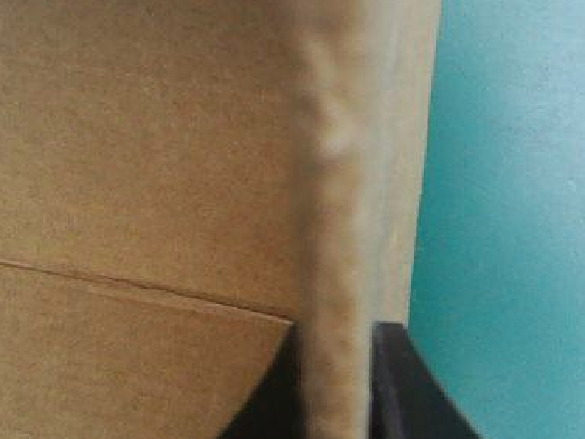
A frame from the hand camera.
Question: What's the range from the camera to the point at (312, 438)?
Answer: 8.7 centimeters.

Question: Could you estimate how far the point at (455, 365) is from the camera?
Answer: 26.8 centimeters.

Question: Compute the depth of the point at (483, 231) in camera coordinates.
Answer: 26.4 centimeters.

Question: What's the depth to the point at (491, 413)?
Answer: 26.4 centimeters.

